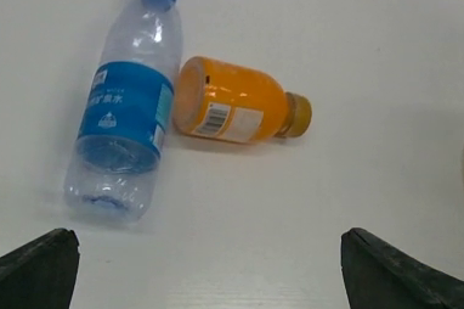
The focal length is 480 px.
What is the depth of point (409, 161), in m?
0.507
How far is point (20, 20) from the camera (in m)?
0.401
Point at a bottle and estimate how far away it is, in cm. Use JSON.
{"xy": [112, 172], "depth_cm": 33.3}
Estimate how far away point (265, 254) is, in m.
0.408
